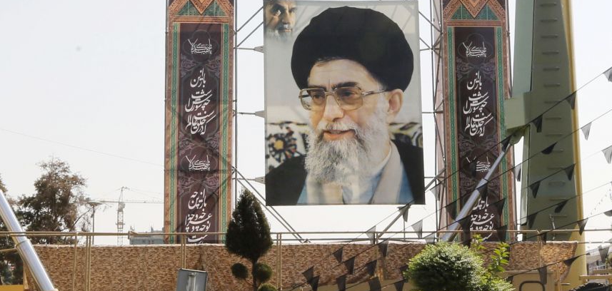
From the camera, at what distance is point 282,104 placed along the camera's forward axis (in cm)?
3178

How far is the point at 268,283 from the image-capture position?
20.6m

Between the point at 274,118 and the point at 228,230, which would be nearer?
the point at 228,230

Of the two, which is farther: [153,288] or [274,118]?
[274,118]

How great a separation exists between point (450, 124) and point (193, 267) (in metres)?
11.9

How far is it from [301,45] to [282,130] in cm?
269

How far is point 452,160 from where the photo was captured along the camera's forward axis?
1288 inches

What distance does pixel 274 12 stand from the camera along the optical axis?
1294 inches

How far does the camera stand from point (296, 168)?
31319 mm

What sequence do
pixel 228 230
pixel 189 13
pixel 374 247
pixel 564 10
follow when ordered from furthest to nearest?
pixel 189 13 > pixel 564 10 > pixel 374 247 > pixel 228 230

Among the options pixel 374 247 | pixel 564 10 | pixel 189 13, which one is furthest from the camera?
pixel 189 13

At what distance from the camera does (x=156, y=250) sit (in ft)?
77.5

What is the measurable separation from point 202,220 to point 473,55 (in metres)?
9.43

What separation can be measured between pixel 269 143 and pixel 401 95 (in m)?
4.05

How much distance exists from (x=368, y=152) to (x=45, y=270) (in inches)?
454

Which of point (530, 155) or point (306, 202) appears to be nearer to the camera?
point (530, 155)

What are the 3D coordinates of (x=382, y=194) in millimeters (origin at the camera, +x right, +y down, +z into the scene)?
(2135, 1379, 31508)

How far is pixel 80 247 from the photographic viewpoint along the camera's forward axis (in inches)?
932

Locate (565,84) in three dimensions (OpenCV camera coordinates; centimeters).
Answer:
(552, -130, 2435)

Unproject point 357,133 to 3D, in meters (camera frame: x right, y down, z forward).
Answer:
(1.44, -0.33, 31.73)

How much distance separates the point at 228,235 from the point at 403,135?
512 inches

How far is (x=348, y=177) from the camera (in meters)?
31.4

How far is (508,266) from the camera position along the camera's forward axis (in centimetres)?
2223
